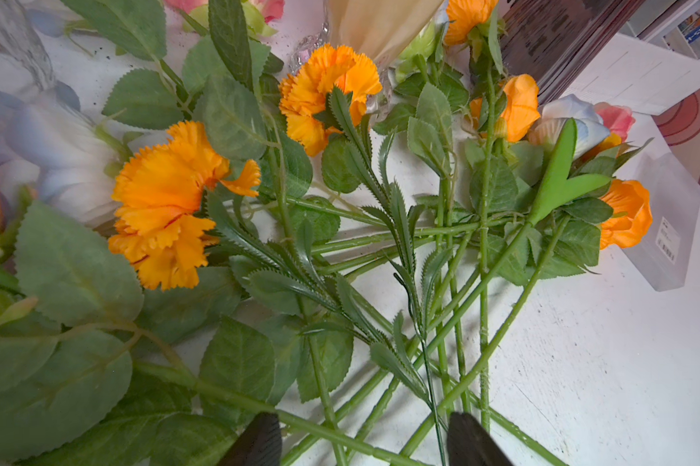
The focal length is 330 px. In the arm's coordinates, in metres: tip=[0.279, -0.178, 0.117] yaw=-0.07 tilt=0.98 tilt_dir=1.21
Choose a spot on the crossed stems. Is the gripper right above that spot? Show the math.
Crossed stems: at (347, 445)
Where the gripper would land: (300, 426)
Error right in the image ≈ 0.026 m
Error up in the image ≈ -0.008 m
Image right, in the arm's axes = (cos(yaw), sin(yaw)) = (cos(-0.07), sin(-0.07)) = (0.998, -0.070)
Image up, in the arm's axes = (-sin(yaw), cos(yaw)) = (0.070, 0.998)
Move = error right × image right + error up × image up = 0.026 × (0.998, -0.070) + (-0.008) × (0.070, 0.998) = (0.025, -0.010) m
New position = tip + move = (0.279, -0.178) + (0.025, -0.010) = (0.304, -0.188) m
Distance to move = √(0.025² + (-0.010)²) = 0.027 m
Lined up (within 0.02 m)? 0.027 ≥ 0.02, so no
